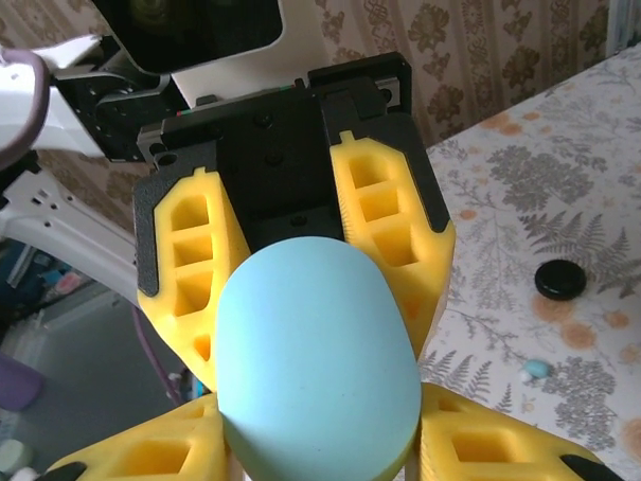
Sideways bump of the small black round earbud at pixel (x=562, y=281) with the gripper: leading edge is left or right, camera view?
Right.
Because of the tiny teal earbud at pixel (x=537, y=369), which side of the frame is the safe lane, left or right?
Left.
